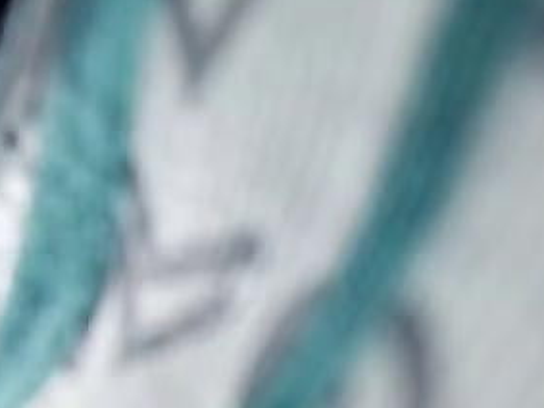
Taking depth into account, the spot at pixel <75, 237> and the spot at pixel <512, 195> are 3in apart.
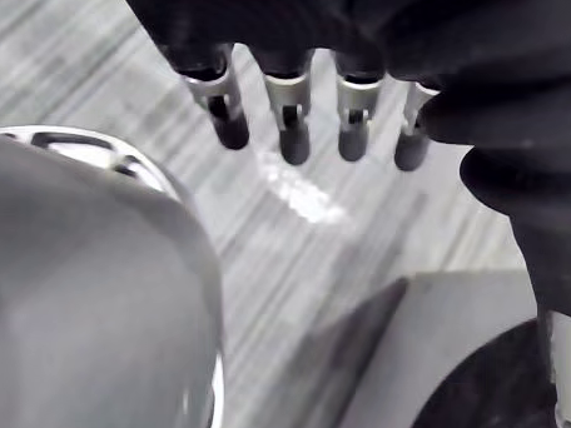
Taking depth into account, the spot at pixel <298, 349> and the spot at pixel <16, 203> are 21in apart.
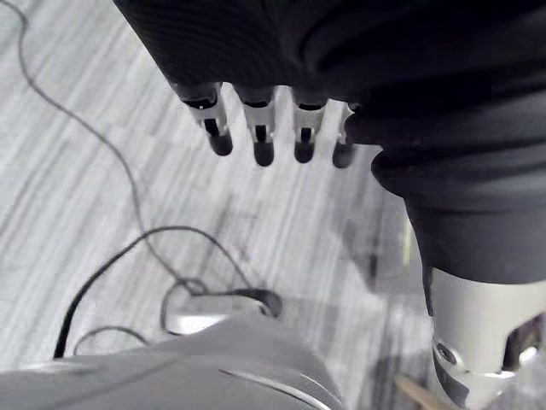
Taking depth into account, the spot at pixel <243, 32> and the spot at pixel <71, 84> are 34in apart.
